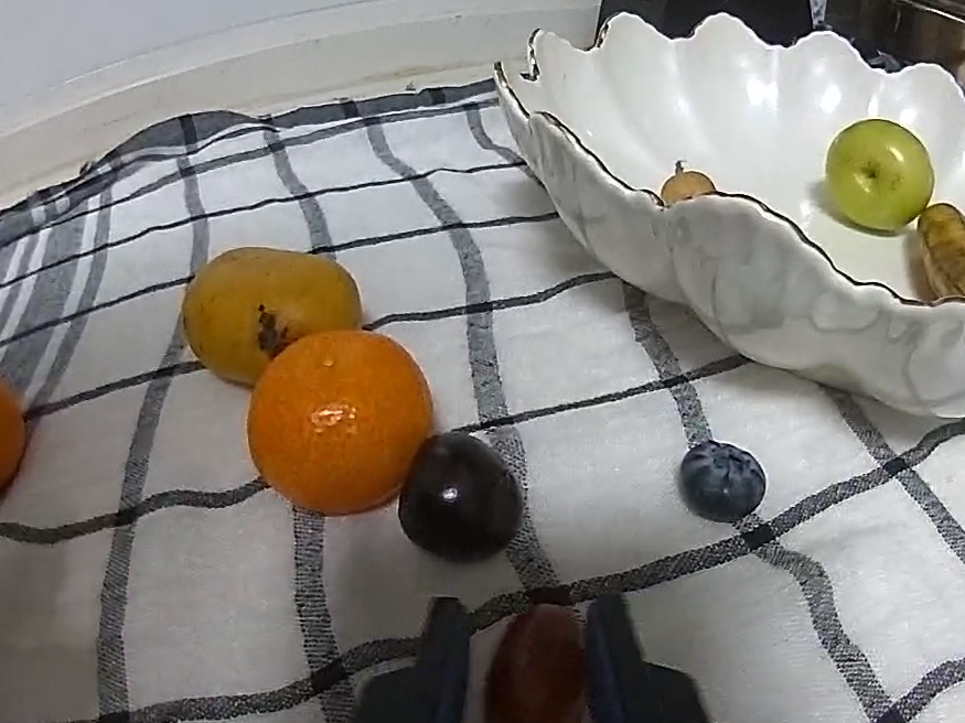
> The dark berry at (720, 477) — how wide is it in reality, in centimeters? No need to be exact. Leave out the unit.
2
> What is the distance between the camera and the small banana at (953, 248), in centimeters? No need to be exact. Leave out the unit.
20
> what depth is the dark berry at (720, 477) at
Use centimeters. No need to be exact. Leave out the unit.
16
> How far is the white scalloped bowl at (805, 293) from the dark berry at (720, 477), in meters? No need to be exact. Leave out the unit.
0.05
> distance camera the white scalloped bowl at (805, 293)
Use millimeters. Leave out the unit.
136
